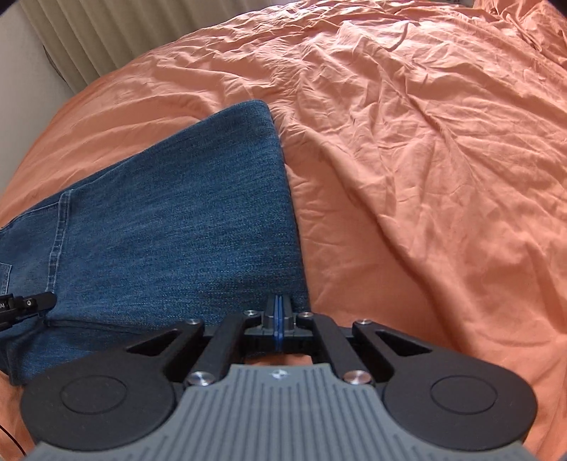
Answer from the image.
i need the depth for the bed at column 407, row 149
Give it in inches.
About 8.1 in.
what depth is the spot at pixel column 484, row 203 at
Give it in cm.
About 15.7 cm.
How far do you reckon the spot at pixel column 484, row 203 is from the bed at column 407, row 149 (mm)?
About 84 mm.
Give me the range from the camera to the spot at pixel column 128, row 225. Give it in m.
About 0.231 m.
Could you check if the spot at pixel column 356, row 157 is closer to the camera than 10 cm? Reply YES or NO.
NO.
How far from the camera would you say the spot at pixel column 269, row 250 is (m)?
About 0.174 m.
